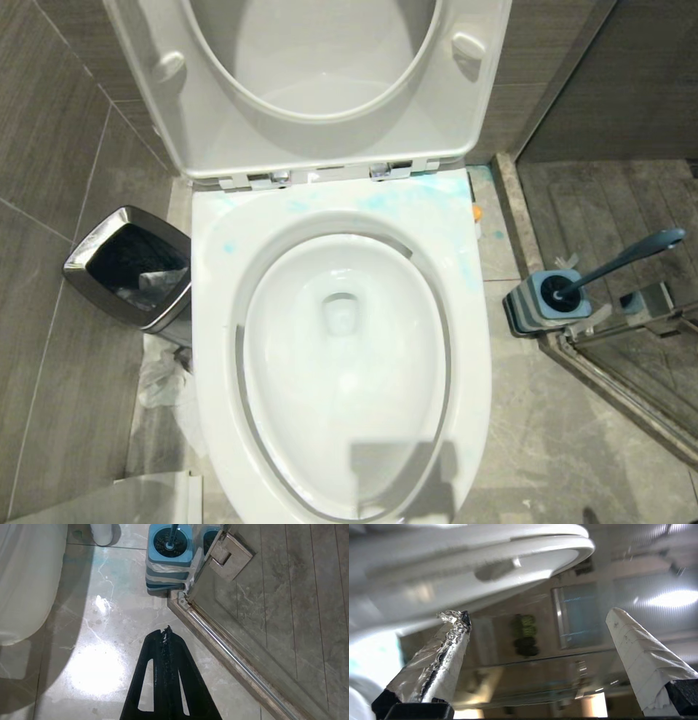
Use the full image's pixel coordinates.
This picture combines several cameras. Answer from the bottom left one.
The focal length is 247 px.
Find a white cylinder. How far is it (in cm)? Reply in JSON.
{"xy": [99, 526], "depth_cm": 65.9}
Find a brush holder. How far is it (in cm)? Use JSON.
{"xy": [169, 549], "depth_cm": 50.3}
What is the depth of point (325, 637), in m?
0.406
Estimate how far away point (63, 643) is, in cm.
66.3
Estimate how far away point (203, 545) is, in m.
0.465
